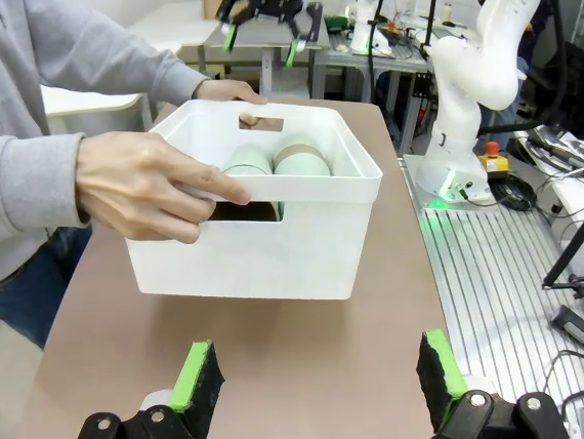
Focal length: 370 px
The depth of the basket located at <260, 239> is 36.0 centimetres.
Measured point to point, the basket located at <260, 239> and the point at <86, 394> are 32.3 centimetres apart.
In this image, the depth of the point at <86, 394> is roughly 40.3 centimetres.
